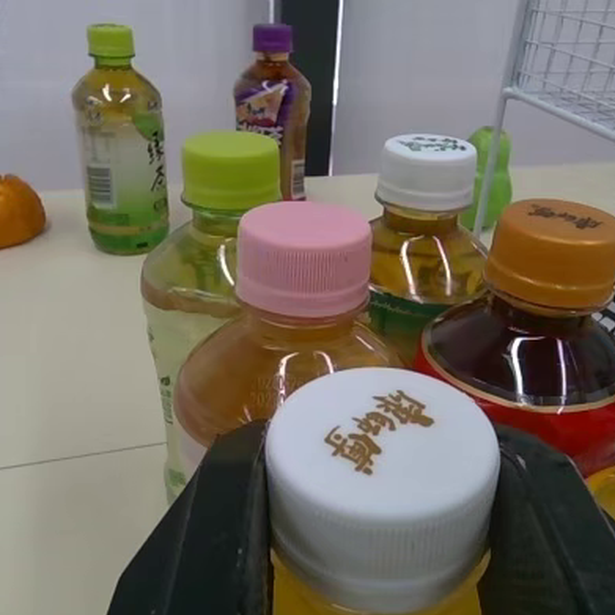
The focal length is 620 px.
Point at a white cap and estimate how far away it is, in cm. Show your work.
Location: (379, 527)
Endpoints: (269, 491), (494, 491)
Size in pixels = 494 - 269 = 225 px
Real size ≈ 2.8 cm
Depth = focal length * real size / size in pixels = 620 * 2.8 / 225 = 7.7 cm
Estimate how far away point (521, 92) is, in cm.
27.6
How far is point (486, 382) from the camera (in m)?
0.150
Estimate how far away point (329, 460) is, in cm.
8.0
